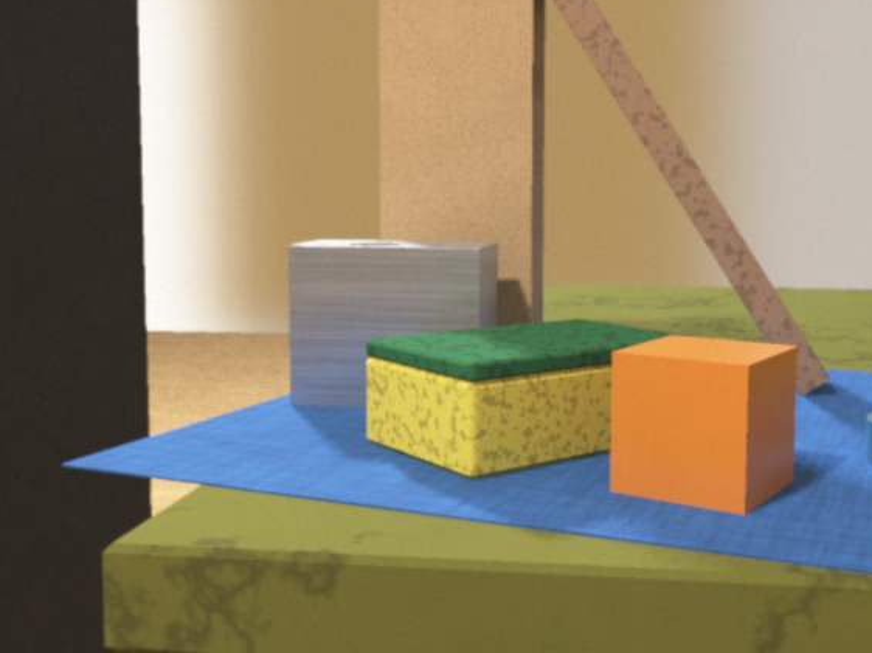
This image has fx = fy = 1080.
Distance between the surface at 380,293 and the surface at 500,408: 11.8 centimetres
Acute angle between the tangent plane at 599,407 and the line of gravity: 0 deg
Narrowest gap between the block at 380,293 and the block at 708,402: 10.3 centimetres
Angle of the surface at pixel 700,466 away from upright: 0 deg
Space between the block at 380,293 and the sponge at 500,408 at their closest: 1.7 centimetres
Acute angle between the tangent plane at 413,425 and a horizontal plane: 90 deg
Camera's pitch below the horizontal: 8 deg
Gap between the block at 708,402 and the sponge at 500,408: 1.9 centimetres
